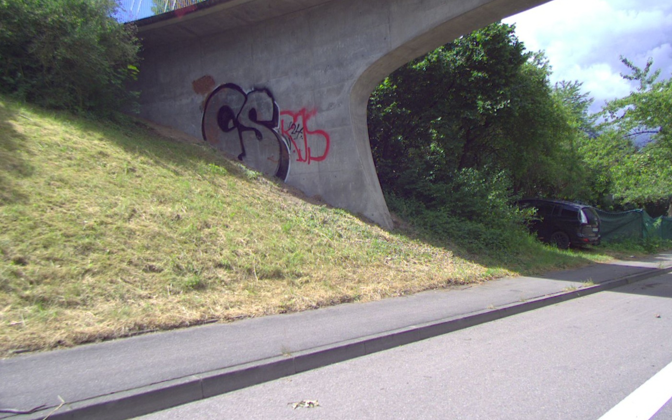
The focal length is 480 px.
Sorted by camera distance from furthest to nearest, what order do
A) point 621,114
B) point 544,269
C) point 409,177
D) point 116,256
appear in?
point 621,114 → point 409,177 → point 544,269 → point 116,256

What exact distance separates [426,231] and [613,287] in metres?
4.62

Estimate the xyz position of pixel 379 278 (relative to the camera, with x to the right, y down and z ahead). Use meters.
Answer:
(0.79, 1.22, 8.87)

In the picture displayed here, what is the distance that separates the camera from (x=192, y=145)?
15.2m

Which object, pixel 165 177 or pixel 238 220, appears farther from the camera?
pixel 165 177

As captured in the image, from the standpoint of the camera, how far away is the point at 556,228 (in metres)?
17.6

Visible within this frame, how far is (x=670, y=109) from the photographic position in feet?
72.5

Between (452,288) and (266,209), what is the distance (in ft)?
16.0

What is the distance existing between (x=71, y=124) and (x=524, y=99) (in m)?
14.6

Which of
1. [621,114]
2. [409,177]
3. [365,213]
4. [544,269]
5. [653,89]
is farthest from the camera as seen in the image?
[621,114]

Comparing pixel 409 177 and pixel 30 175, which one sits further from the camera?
pixel 409 177

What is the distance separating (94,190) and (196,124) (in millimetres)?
10299

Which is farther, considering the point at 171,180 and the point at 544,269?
the point at 544,269

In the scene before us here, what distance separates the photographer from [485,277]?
33.8 feet

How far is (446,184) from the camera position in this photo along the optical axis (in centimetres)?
1643

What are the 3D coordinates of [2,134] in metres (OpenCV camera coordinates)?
(-6.22, -1.36, 8.46)

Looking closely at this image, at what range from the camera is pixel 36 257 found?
5.72 m

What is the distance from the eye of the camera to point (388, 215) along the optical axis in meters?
14.0

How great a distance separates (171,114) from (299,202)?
313 inches

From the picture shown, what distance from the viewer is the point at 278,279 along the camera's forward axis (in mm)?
7741

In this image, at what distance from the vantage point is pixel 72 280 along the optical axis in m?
5.60

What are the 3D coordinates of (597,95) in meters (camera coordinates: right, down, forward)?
(25.45, -10.72, 48.75)

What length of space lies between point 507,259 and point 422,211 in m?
4.04
